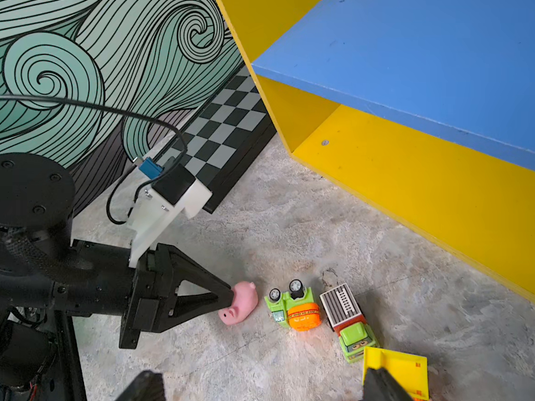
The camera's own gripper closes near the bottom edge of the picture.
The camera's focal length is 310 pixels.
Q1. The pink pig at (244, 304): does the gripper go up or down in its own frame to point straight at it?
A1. Move the gripper down.

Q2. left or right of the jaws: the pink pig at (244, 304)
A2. Easy: left.

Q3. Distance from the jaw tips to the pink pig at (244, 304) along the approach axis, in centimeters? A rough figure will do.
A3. Approximately 18cm.

